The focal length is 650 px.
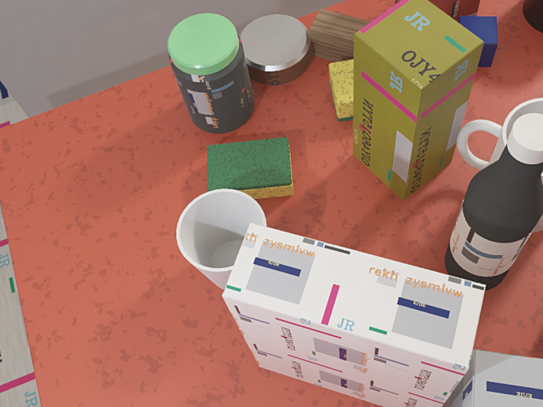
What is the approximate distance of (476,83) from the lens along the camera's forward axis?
2.394 feet

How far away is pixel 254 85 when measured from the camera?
76.2 cm

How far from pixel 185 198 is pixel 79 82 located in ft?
1.45

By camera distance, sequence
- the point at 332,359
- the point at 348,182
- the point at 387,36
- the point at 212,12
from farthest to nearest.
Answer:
the point at 212,12 → the point at 348,182 → the point at 387,36 → the point at 332,359

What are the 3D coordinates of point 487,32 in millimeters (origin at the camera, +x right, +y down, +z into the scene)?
(237, -189, 711)

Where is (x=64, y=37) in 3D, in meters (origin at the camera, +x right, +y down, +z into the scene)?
(-0.305, -0.245, 0.953)

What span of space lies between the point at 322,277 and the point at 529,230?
19.0cm

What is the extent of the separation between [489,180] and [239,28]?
2.227 feet

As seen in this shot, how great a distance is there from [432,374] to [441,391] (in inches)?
1.60

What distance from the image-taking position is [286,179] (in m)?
0.67

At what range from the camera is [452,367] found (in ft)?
1.31

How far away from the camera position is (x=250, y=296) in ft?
1.40

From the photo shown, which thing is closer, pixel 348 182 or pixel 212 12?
pixel 348 182

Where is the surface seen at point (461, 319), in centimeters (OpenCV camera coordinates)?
(11.9, 7.3, 40.4)

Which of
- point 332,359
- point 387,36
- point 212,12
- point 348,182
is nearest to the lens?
point 332,359

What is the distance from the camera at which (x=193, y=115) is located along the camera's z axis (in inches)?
28.20

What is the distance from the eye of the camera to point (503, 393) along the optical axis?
0.42 m

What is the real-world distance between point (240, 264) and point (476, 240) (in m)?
0.21

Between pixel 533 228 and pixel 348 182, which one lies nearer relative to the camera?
pixel 533 228

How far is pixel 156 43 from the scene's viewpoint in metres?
1.03

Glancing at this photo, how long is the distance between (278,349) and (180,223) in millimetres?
151

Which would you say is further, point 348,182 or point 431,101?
point 348,182

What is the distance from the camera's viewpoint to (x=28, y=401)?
1232mm
